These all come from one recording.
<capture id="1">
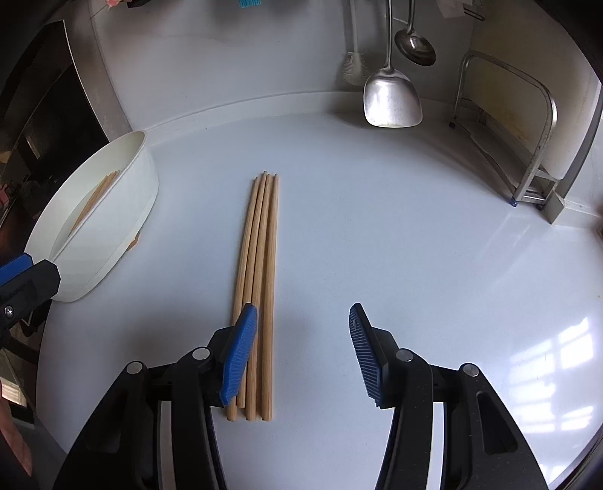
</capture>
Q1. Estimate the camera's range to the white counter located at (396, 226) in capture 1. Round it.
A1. 20 cm.

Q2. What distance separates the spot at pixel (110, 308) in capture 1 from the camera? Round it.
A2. 18 cm.

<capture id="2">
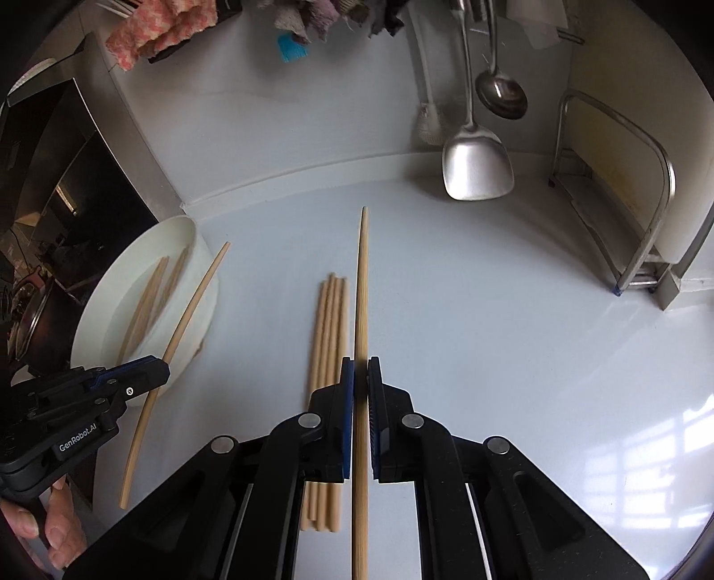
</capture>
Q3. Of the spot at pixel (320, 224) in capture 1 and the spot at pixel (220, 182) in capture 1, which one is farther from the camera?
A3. The spot at pixel (220, 182) in capture 1.

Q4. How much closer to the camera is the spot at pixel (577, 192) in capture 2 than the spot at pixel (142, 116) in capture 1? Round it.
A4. 8 cm.

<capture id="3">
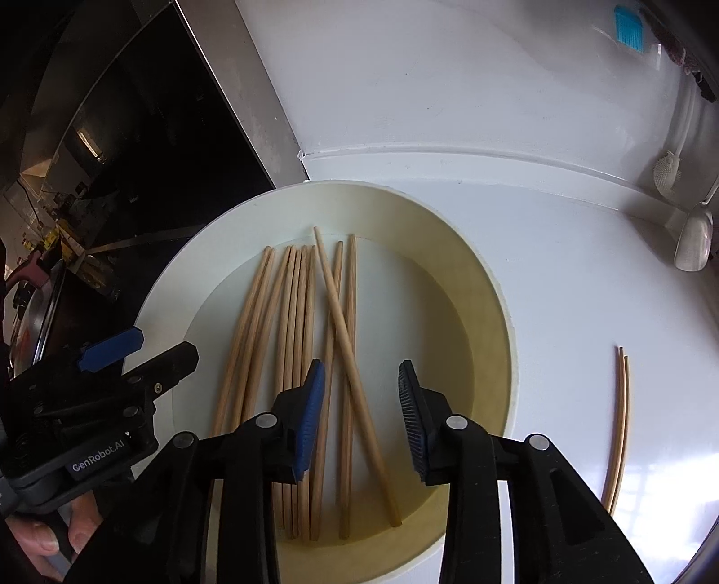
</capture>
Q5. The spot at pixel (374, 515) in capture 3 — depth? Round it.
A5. 14 cm.

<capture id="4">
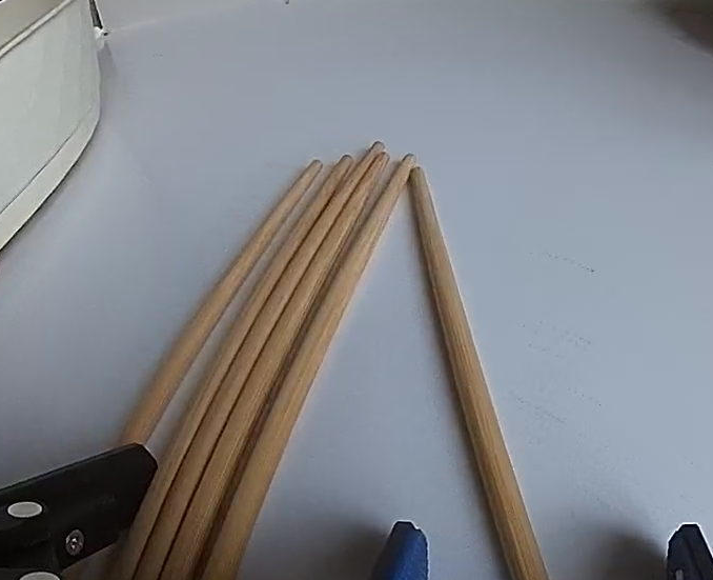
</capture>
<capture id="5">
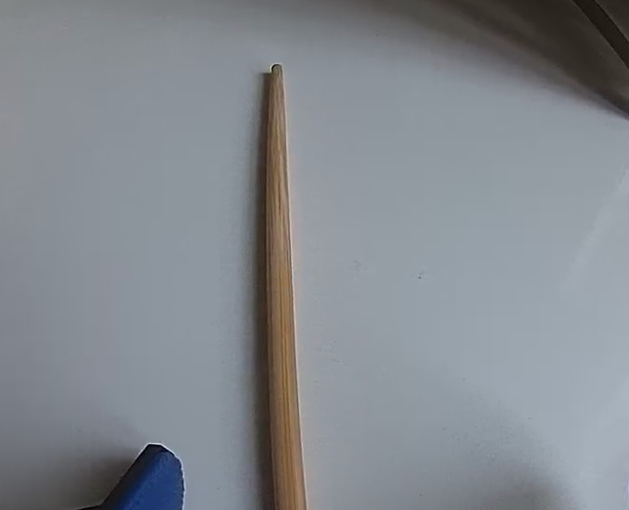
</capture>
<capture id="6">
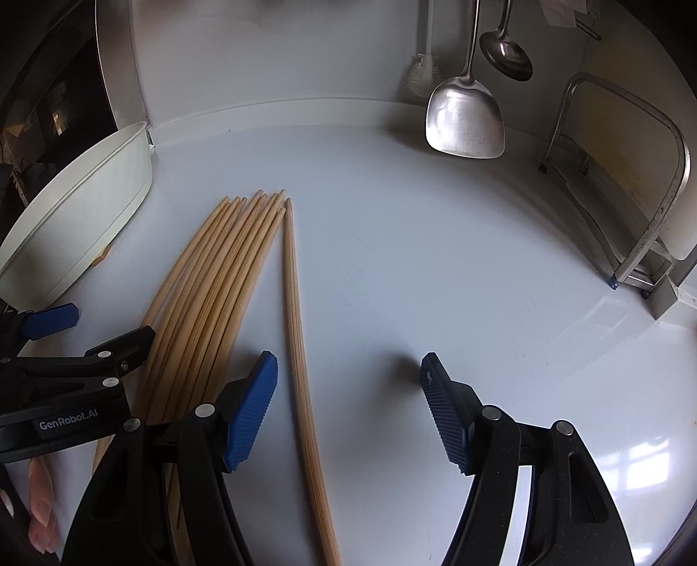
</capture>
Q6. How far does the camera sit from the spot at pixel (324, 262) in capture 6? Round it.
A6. 16 cm.

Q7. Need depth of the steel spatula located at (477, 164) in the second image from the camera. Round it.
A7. 27 cm.

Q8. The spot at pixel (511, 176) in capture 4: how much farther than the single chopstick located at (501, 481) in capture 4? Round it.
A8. 8 cm.

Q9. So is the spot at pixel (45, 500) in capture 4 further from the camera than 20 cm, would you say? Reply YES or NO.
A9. NO.

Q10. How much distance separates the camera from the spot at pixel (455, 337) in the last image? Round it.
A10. 13 cm.

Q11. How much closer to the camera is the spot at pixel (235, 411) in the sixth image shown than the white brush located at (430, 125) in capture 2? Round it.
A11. 23 cm.

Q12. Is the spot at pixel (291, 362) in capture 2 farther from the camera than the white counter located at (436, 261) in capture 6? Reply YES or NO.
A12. YES.

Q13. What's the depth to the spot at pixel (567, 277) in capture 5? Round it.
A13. 15 cm.

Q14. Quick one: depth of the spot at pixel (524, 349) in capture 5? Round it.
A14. 14 cm.

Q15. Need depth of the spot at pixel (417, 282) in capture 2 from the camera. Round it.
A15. 27 cm.

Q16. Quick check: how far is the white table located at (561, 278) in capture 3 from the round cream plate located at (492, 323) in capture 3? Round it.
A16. 14 cm.

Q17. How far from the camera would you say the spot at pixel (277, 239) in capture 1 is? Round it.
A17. 20 cm.

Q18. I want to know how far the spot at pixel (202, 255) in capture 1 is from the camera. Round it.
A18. 20 cm.

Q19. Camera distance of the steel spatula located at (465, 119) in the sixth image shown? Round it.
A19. 22 cm.

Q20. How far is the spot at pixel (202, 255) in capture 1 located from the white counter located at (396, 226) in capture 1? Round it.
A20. 18 cm.

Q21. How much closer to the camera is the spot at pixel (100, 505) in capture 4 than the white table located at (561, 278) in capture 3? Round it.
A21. 8 cm.

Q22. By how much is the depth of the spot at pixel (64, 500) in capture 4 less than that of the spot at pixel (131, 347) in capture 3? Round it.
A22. 3 cm.

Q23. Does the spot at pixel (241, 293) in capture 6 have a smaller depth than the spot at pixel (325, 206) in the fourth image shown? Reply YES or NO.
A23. YES.

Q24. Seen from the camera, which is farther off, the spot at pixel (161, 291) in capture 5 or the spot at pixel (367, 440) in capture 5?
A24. The spot at pixel (161, 291) in capture 5.

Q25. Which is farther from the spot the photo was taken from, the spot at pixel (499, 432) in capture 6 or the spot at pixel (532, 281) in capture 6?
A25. The spot at pixel (532, 281) in capture 6.

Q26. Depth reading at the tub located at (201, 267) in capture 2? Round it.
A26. 26 cm.

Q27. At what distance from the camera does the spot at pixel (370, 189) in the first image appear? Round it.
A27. 23 cm.

